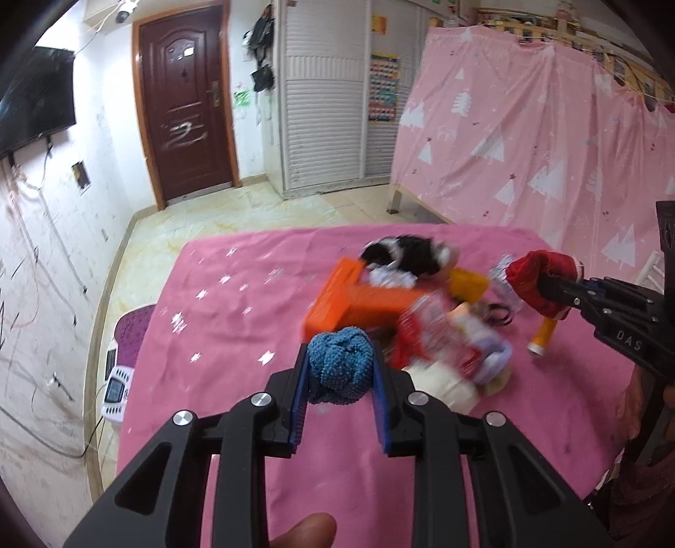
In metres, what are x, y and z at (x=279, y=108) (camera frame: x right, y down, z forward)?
(-0.450, -1.334, 1.559)

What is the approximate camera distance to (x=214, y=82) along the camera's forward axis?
62.80 inches

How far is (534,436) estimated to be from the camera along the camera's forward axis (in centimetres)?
13.7

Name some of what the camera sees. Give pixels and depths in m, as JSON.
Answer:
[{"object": "pink star-print tablecloth", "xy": [220, 321], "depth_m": 0.220}, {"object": "blue knitted ball", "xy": [340, 366], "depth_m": 0.099}, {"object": "orange tube", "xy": [542, 337], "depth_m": 0.180}, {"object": "red knitted hat", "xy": [533, 278], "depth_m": 0.157}]

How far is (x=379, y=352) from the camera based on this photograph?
106 mm

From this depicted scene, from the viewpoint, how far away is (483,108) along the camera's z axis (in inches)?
39.79

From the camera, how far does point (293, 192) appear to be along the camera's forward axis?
2.10 metres

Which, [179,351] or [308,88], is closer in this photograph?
[179,351]

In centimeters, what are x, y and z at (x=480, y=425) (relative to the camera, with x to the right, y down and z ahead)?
(4.4, 4.3, 6.3)

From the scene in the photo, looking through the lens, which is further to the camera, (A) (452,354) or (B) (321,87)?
(B) (321,87)

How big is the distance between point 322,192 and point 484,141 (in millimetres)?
1476

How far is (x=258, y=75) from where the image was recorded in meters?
1.35

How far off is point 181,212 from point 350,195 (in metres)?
1.58

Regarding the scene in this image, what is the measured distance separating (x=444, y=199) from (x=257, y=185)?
1817 millimetres

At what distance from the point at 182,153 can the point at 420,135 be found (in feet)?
6.91

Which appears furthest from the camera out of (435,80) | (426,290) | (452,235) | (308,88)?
(308,88)

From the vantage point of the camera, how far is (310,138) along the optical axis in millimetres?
1839

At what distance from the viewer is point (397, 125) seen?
2.10 meters
